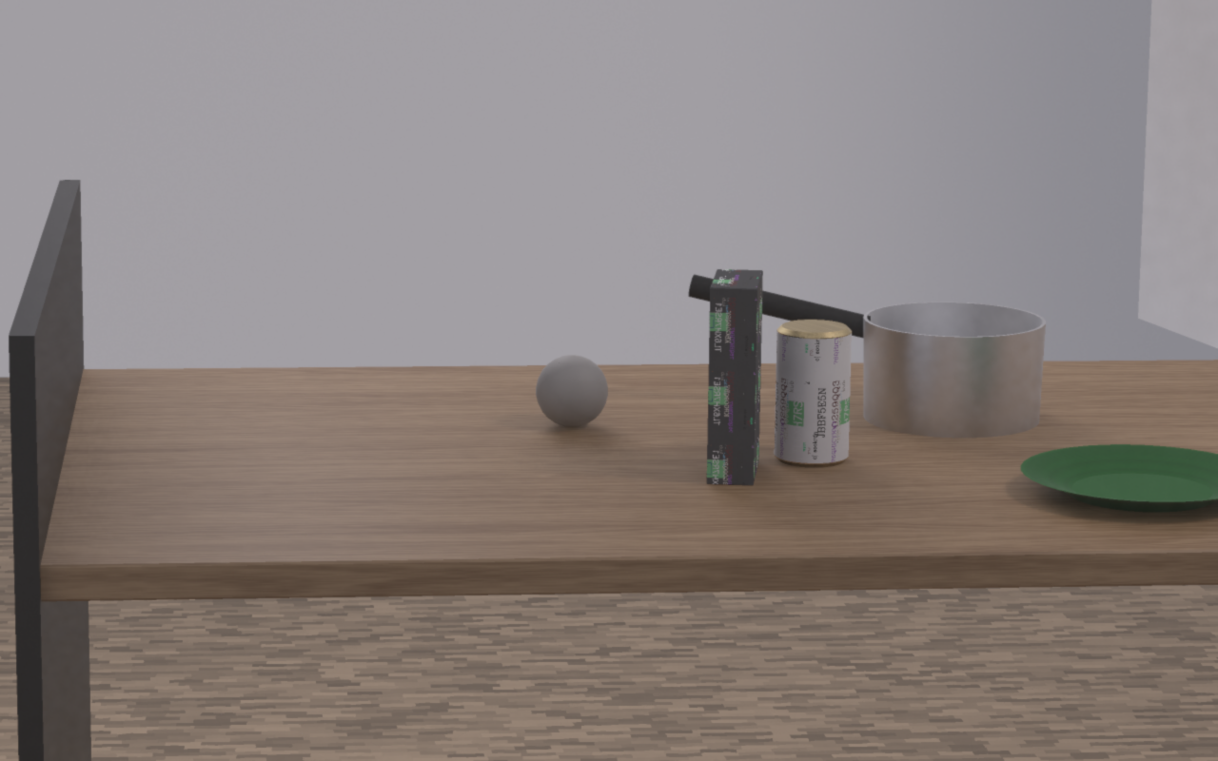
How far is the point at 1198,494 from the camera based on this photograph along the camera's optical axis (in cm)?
312.3

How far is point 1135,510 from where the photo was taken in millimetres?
3074

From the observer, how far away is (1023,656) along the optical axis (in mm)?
5804

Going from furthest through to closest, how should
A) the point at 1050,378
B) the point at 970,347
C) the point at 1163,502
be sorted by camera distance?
the point at 1050,378 → the point at 970,347 → the point at 1163,502

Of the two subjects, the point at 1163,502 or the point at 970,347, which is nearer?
the point at 1163,502

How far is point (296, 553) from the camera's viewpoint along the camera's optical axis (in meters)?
2.912

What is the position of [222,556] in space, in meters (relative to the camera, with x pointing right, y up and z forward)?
(-0.308, -0.141, 2.898)

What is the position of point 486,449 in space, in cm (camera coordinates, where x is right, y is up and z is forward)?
(-11.0, -6.2, 327.3)

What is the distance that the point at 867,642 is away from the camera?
5.873 meters

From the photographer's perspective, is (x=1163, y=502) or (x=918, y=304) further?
(x=918, y=304)

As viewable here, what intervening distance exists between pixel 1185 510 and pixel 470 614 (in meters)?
3.028

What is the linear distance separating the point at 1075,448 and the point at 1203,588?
3074mm

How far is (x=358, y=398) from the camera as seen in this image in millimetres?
3476

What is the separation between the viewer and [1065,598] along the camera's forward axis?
614.5cm

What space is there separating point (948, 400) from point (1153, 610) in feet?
9.309

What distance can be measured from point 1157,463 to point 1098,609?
291.4cm

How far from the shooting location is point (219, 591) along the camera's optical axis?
288.4 cm
